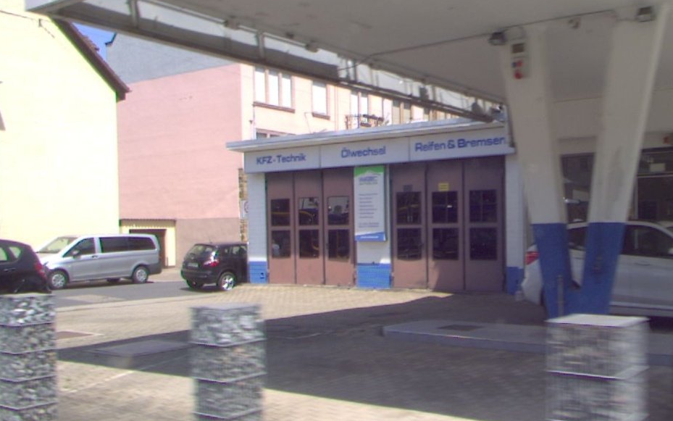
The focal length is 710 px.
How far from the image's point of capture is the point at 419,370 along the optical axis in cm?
745

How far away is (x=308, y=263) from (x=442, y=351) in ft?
40.2

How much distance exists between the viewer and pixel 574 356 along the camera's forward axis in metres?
7.86

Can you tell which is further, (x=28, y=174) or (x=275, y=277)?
(x=28, y=174)

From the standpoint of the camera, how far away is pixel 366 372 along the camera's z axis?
24.7ft

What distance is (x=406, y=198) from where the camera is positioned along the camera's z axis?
65.1 ft

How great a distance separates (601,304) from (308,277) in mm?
13131

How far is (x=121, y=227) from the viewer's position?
33.1 metres

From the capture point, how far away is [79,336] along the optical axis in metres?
11.2

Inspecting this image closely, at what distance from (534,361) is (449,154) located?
9.92 metres

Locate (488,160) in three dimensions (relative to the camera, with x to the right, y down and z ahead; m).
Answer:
(3.64, -1.16, 16.77)

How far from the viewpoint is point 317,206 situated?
78.3 feet

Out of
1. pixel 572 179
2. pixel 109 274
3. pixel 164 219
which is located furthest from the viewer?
pixel 164 219

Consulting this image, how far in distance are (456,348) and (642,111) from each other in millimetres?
3594

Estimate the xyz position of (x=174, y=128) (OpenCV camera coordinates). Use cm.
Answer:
(-854, -423, 4174)

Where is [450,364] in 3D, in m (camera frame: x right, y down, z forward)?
(1.25, 1.64, 7.70)

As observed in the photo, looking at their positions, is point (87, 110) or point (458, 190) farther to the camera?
point (87, 110)

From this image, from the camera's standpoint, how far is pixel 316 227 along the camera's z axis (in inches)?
807

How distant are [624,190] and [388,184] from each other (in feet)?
35.7

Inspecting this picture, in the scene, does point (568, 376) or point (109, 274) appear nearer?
point (568, 376)

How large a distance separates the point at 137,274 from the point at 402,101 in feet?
63.9

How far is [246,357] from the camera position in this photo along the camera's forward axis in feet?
14.1

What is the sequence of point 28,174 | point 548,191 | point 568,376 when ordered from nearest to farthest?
1. point 568,376
2. point 548,191
3. point 28,174
